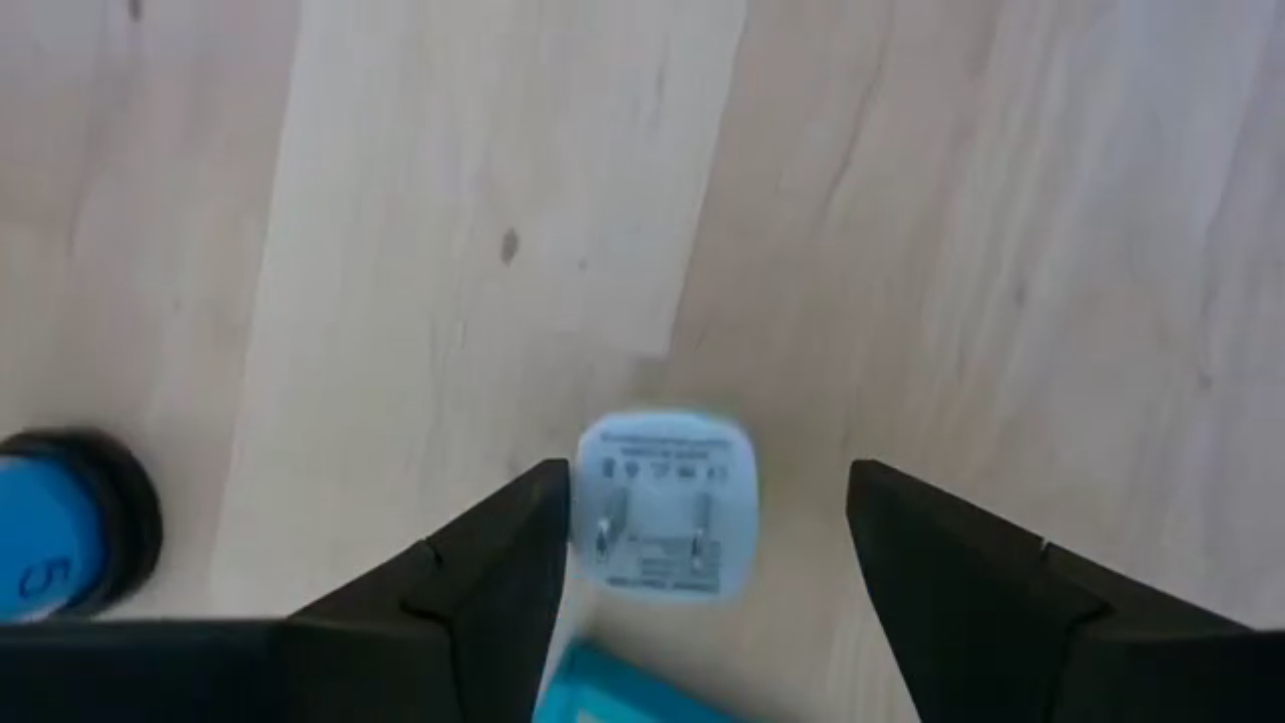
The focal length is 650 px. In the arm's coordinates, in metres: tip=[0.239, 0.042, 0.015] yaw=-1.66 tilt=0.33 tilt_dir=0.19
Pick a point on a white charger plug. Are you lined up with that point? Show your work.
White charger plug: at (663, 509)
Where the gripper would land: (708, 483)
Offset right in the image ≈ -0.007 m
Offset up in the image ≈ -0.002 m
Image right, in the arm's axes = (cos(yaw), sin(yaw)) = (cos(-1.66), sin(-1.66)) = (-0.089, -0.996)
Image up, in the arm's axes = (-sin(yaw), cos(yaw)) = (0.996, -0.089)
Move = offset right · image right + offset up · image up = -0.007 · (-0.089, -0.996) + (-0.002) · (0.996, -0.089) = (-0.001, 0.007) m
Target = tip + move = (0.239, 0.042) + (-0.001, 0.007) = (0.238, 0.049) m
Length of the move = √((-0.001)² + 0.007²) = 0.007 m
Lined up (within 0.02 m)? 0.007 < 0.02, so yes
